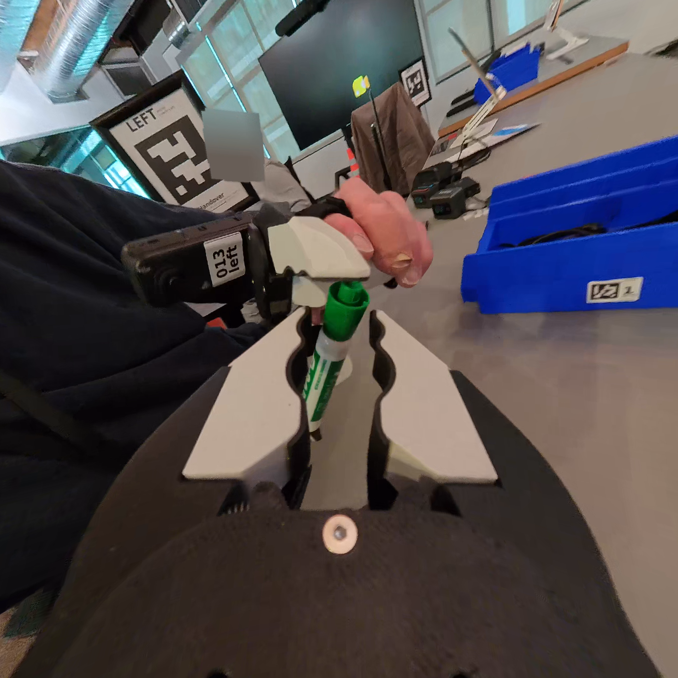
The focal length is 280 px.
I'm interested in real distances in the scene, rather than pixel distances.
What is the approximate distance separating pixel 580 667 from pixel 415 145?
85.49 inches

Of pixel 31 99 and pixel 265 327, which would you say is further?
pixel 31 99

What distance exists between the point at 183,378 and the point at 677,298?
529 mm

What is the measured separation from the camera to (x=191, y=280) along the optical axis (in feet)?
0.681

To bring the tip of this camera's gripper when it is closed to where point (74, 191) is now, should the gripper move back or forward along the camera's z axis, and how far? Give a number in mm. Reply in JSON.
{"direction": "forward", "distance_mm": 177}

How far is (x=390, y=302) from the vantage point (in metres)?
0.534

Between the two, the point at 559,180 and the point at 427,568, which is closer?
the point at 427,568

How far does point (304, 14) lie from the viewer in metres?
2.734

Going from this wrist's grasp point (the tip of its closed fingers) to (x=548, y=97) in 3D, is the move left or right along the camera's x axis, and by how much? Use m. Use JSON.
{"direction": "right", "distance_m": 0.864}

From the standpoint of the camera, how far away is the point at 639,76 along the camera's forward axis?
0.882m

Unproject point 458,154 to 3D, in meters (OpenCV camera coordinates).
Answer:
(0.471, -0.724, 1.117)

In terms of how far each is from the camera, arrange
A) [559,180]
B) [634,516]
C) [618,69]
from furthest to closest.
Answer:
1. [618,69]
2. [559,180]
3. [634,516]

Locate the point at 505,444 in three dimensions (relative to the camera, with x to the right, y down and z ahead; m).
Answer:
(0.041, 0.026, 0.070)

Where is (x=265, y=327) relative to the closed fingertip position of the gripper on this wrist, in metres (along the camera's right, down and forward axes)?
(-0.149, -0.008, 0.420)

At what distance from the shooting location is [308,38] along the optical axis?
2920mm

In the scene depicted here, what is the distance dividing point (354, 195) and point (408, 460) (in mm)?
148

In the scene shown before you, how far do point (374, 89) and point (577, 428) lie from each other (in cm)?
389.1

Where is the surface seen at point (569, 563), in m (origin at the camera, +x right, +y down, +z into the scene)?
(0.040, 0.039, 0.050)

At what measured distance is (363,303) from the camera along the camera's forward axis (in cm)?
12.2

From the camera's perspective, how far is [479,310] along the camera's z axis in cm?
40.0

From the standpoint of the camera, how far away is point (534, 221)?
453 mm

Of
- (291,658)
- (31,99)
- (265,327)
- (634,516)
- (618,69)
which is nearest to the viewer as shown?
(291,658)

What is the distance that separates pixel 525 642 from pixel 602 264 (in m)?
0.364

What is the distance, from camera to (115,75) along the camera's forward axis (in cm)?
417.1

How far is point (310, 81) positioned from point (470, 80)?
2.163 metres

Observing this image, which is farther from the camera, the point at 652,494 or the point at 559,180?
the point at 559,180

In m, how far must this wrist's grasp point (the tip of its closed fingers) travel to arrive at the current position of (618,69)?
1.652
